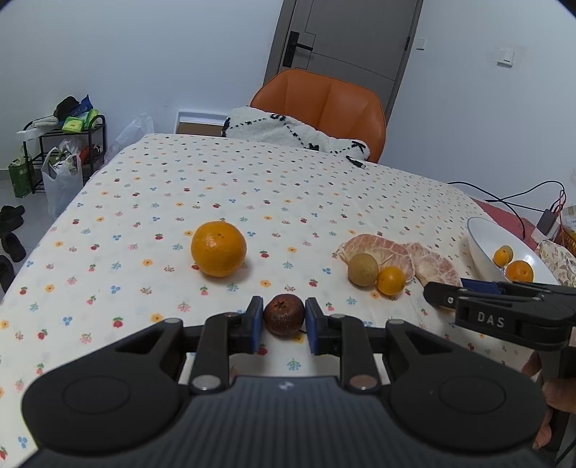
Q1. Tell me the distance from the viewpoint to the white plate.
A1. The white plate sits about 12.4 in away.

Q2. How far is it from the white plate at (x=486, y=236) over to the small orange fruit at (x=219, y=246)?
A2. They're about 14.7 in apart.

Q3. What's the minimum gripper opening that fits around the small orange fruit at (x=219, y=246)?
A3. 1.4 in wide.

